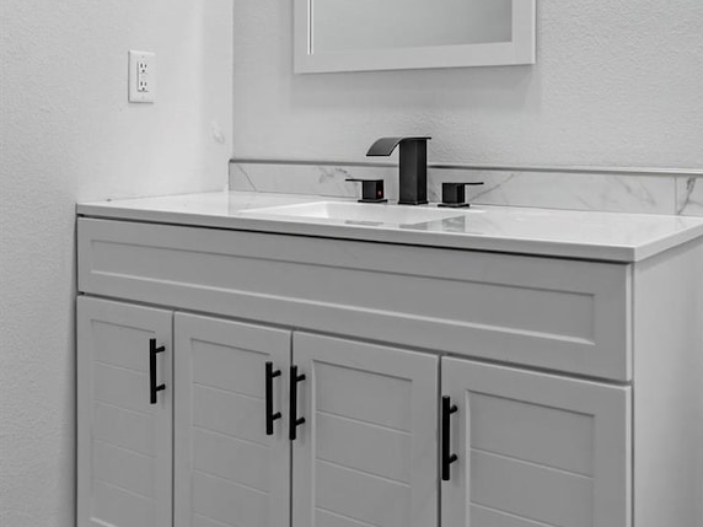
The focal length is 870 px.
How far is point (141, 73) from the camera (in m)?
1.98
